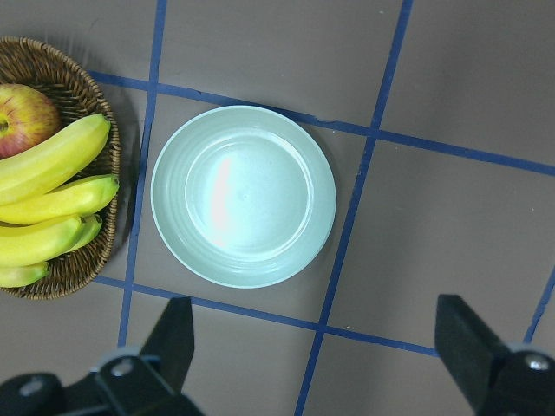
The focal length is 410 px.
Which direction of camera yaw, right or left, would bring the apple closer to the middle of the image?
left
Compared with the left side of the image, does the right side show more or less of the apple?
less
